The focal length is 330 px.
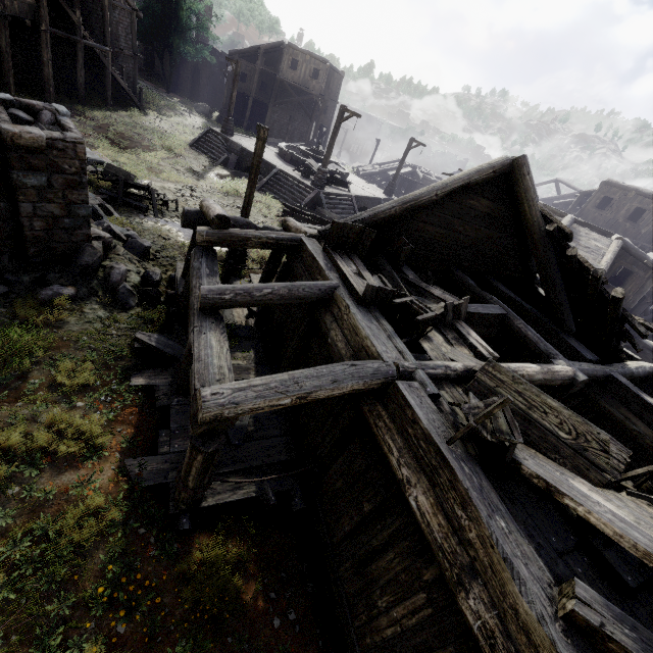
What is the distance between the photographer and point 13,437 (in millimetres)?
4695

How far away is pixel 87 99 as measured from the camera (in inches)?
965

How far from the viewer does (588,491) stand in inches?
131

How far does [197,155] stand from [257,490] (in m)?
24.7

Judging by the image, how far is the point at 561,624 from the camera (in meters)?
2.62

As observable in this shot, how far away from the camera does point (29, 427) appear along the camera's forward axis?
202 inches

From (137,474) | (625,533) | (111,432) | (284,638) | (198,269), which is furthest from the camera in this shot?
(198,269)

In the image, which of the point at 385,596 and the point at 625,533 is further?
the point at 385,596

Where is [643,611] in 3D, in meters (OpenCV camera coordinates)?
(2.94, 2.65, 3.03)

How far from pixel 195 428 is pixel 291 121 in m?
42.7

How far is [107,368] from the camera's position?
6648 millimetres

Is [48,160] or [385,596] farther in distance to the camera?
[48,160]

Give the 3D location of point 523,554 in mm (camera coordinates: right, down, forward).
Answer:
(1807, 2087, 2988)

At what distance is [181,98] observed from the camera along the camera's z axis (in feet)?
136

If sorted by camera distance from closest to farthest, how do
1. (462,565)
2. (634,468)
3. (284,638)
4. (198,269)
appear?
(462,565) < (284,638) < (198,269) < (634,468)

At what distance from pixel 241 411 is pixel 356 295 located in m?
2.96

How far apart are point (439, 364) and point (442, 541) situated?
2323 millimetres

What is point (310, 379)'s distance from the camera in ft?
13.3

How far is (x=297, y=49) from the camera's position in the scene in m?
33.1

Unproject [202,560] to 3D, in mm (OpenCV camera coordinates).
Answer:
(-1798, 3395, 4734)

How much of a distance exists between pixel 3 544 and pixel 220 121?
43390 millimetres

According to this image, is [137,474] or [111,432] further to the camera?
[111,432]

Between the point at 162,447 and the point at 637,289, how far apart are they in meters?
21.8
